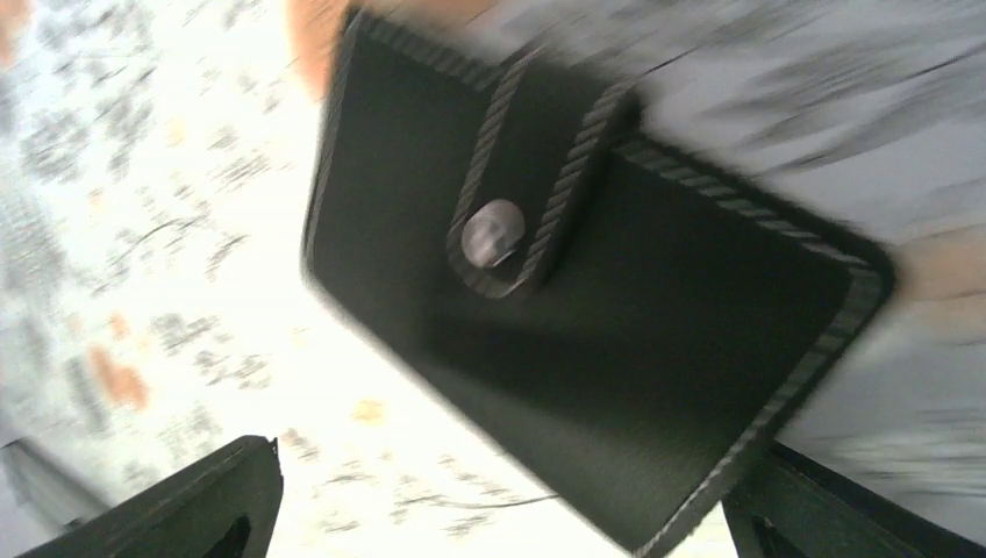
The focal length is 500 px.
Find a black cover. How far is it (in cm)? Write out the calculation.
Pixel: (631, 369)
Edge pixels: (339, 58), (782, 423)
Apparent size = √((782 − 339)² + (423 − 58)²) = 574 px
Real size ≈ 10.3 cm
Distance = focal length × real size ÷ apparent size = 500 × 10.3 ÷ 574 = 9.0 cm
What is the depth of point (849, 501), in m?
0.064
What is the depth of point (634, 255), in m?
0.077
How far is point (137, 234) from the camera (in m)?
0.224
